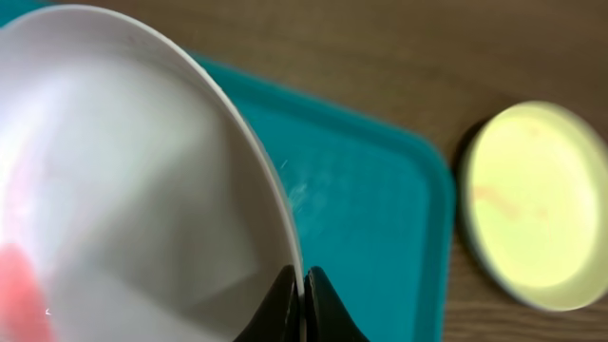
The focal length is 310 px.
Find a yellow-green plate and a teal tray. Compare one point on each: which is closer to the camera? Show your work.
Yellow-green plate: pixel (532, 205), depth ≈ 28.9 cm
Teal tray: pixel (370, 190), depth ≈ 25.1 cm
Compare the depths: 25.1 < 28.9
Closer: teal tray
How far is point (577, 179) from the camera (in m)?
0.30
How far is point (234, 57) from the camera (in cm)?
24.4
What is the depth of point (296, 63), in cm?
25.9
